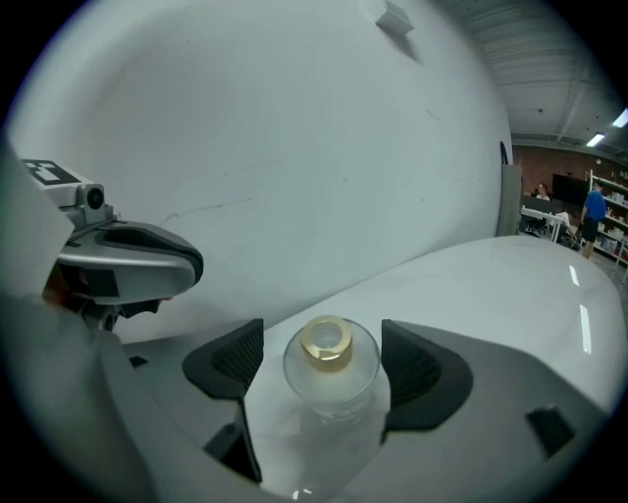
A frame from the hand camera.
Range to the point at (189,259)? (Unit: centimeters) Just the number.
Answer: 9.3
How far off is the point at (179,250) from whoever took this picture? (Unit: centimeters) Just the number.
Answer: 9.0
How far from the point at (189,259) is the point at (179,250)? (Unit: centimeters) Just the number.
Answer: 1.2
